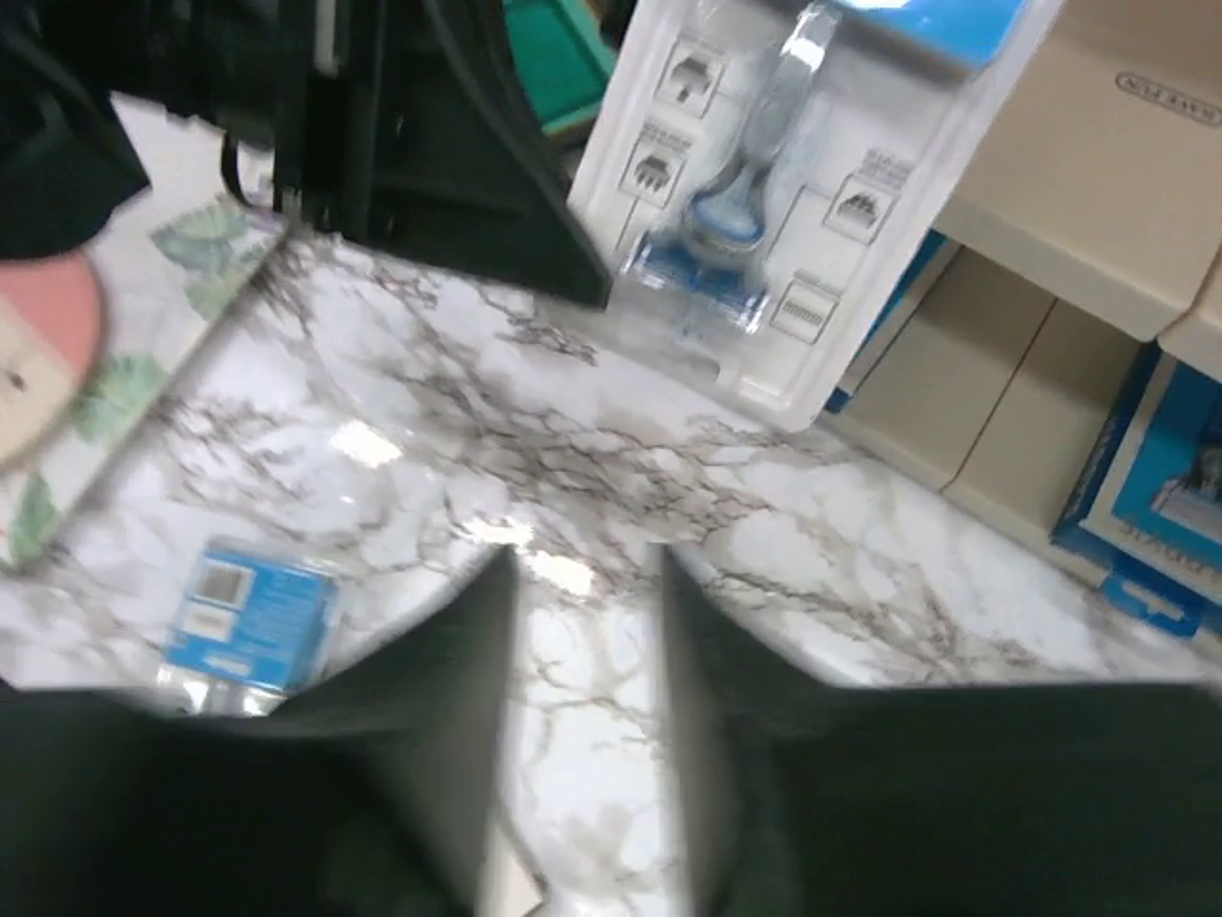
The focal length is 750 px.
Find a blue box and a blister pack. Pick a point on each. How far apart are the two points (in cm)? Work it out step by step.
Blue box: at (1159, 583), depth ≈ 40.6 cm
Blister pack: at (778, 151), depth ≈ 20.7 cm
Offset in the image plane ≈ 29.5 cm
Depth offset = 40.6 - 20.7 = 19.9 cm
Straight-line distance = √(offset in the image plane² + depth offset²) = √(29.5² + 19.9²) = 35.6 cm
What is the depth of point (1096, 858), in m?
0.030
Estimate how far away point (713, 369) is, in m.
0.247
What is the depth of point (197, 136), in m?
0.570
